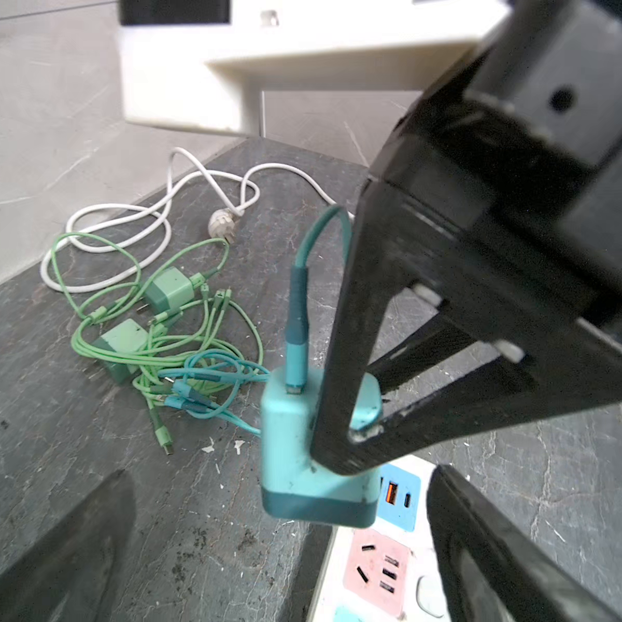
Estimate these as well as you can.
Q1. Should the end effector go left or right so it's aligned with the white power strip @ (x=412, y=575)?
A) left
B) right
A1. B

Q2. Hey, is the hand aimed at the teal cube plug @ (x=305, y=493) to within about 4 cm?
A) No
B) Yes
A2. B

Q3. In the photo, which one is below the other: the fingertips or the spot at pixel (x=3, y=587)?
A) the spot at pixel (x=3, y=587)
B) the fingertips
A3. A

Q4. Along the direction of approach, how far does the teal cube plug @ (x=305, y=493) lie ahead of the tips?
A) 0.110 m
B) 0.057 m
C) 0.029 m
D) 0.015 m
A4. D

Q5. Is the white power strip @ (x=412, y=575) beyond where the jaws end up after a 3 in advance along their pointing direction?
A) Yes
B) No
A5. B

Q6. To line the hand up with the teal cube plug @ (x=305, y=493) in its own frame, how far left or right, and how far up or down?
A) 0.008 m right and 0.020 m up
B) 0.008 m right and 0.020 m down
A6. B

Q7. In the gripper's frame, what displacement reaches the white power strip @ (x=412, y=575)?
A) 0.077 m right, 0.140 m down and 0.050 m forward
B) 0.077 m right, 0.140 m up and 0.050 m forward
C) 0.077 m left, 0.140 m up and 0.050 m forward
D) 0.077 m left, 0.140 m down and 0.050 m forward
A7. A

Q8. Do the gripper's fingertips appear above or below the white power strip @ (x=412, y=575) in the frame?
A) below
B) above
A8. B

